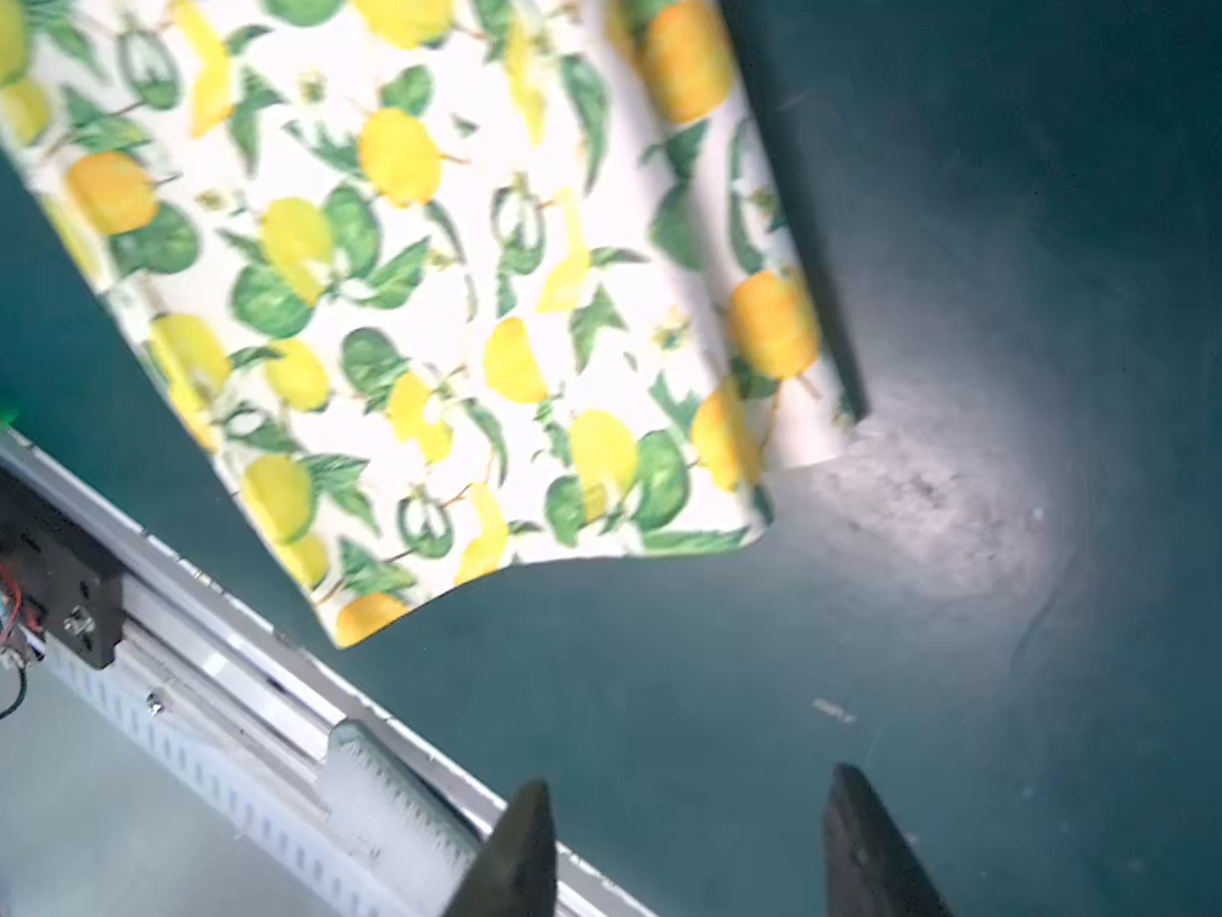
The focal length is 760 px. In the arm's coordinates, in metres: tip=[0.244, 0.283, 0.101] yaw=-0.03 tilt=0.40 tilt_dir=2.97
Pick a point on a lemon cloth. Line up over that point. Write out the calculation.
Lemon cloth: pixel (321, 23)
Spot straight below the gripper: (835, 476)
Offset right in the picture ≈ -0.121 m
Offset up in the picture ≈ 0.091 m
Picture right, in the arm's axes = (cos(yaw), sin(yaw)) = (cos(-0.03), sin(-0.03)) = (1.000, -0.030)
Picture up, in the arm's axes = (-sin(yaw), cos(yaw)) = (0.030, 1.000)
Move = offset right × picture right + offset up × picture up = -0.121 × (1.000, -0.030) + 0.091 × (0.030, 1.000) = (-0.118, 0.095) m
Goal = tip + move = (0.244, 0.283) + (-0.118, 0.095) = (0.126, 0.378) m
Length of the move = √((-0.118)² + 0.095²) = 0.151 m
Lined up before the move (within 0.02 m)? 0.151 ≥ 0.02, so no
